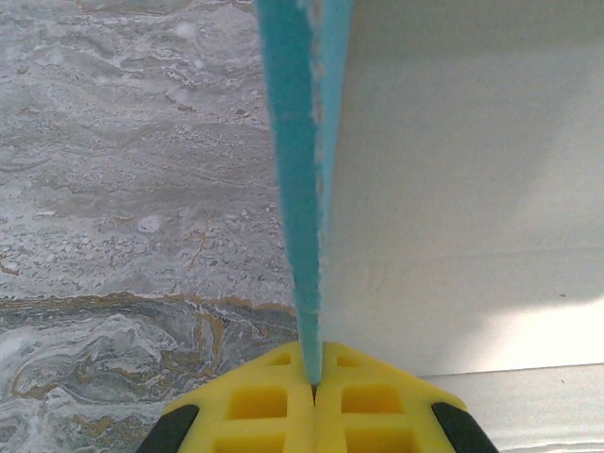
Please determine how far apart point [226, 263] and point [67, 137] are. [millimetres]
~130 mm
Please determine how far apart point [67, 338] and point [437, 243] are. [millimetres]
~143 mm
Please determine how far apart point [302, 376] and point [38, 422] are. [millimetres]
~115 mm
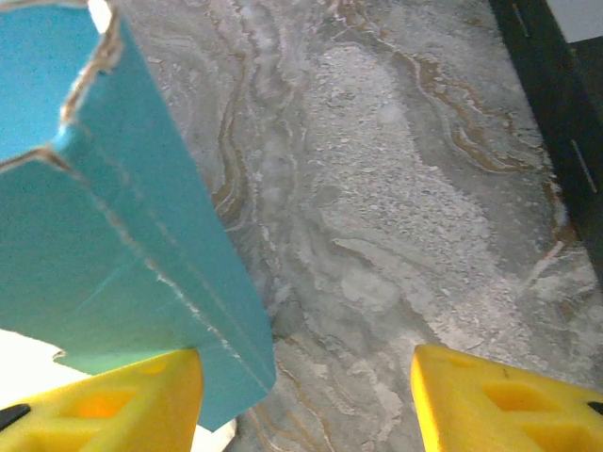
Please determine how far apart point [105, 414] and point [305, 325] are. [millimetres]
~92 mm
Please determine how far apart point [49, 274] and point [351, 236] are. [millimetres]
~124 mm
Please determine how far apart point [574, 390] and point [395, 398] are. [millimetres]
~77 mm
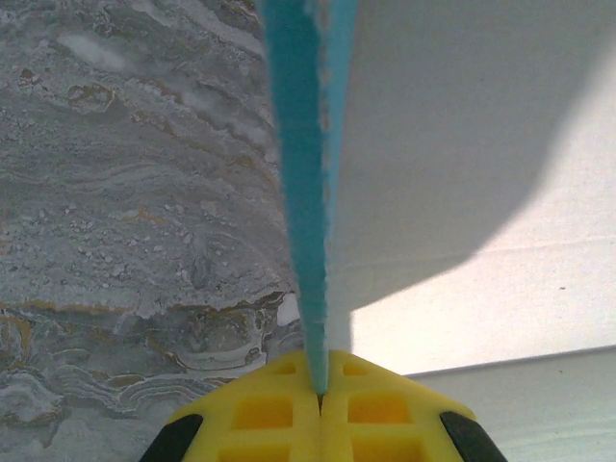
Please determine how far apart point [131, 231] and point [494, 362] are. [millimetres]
~181 mm
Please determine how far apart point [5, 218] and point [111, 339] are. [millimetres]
~78 mm
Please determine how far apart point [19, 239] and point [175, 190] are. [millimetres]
~77 mm
